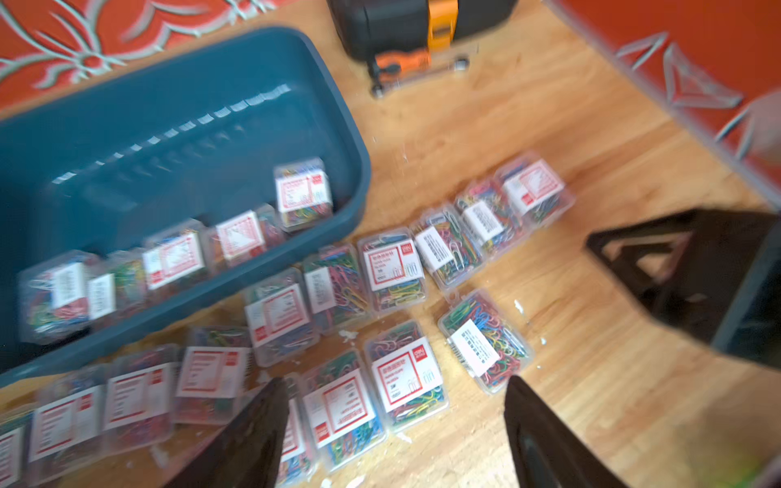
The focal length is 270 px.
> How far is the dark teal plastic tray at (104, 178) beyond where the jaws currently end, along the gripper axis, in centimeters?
24.7 centimeters
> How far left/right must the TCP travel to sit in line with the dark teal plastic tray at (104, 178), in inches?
13.2 inches to the left
